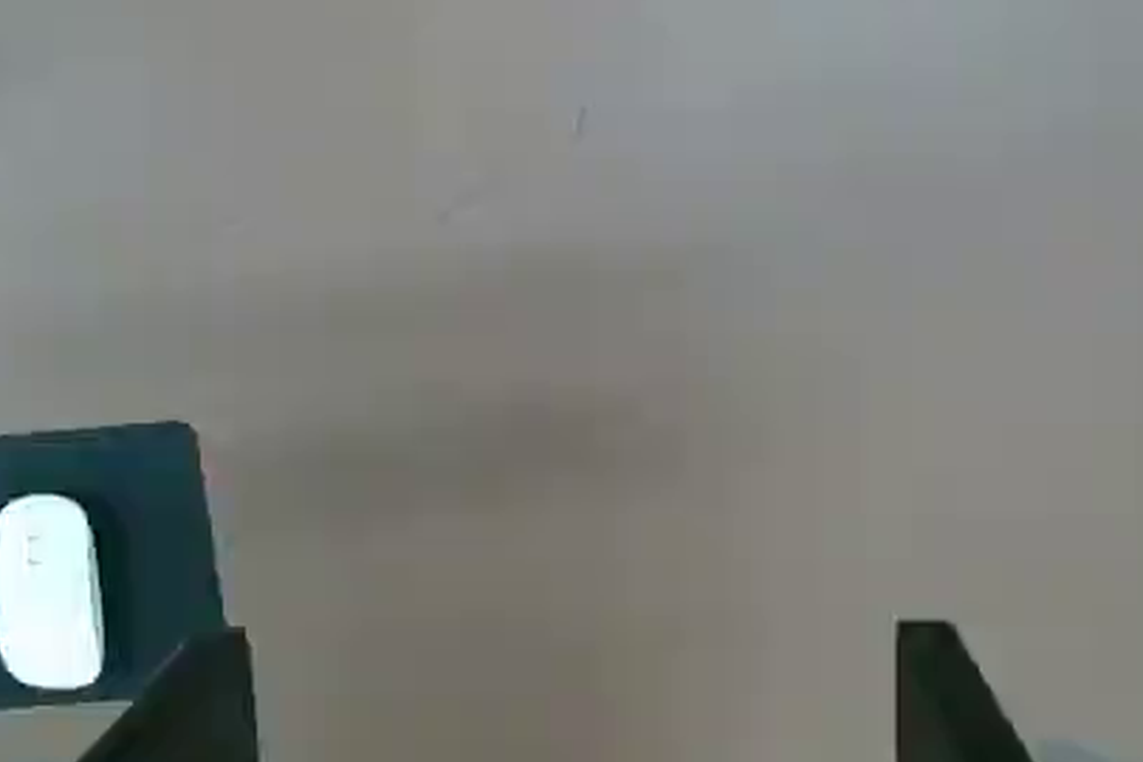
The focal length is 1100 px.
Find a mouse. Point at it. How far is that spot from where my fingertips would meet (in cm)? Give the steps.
Where the fingertips would meet: at (584, 630), depth ~ 15.6 cm
Mouse: at (40, 540), depth ~ 59.6 cm
Forward = object depth - fingertip depth = 59.6 - 15.6 = 44.0 cm
Right of the fingertips ~ -32.3 cm
Down from the fingertips ~ 10.6 cm
Straight-line distance = sqrt(forward**2 + right**2 + down**2) = sqrt(44.0**2 + (-32.3)**2 + 10.6**2) = 55.6 cm
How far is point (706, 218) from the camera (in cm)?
59.2
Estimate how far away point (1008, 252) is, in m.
0.590
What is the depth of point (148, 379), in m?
0.611
